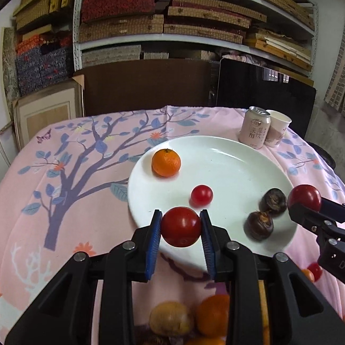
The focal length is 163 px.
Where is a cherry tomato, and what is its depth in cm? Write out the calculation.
Pixel: (202, 195)
Opposite edges: (190, 195), (212, 198)
Size in the image = √((212 − 190)² + (198 − 195)²) = 22 px
True size ≈ 3.0 cm
Distance = focal length × true size / size in the image = 163 × 3.0 / 22 = 22.2 cm
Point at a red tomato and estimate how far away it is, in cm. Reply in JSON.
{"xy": [180, 226], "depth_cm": 10.3}
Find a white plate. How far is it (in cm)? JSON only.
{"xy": [235, 170], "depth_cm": 29.3}
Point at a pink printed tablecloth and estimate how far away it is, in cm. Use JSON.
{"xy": [50, 202], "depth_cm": 21.0}
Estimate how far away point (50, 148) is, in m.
0.319
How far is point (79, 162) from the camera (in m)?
0.281
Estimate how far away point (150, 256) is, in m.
0.071
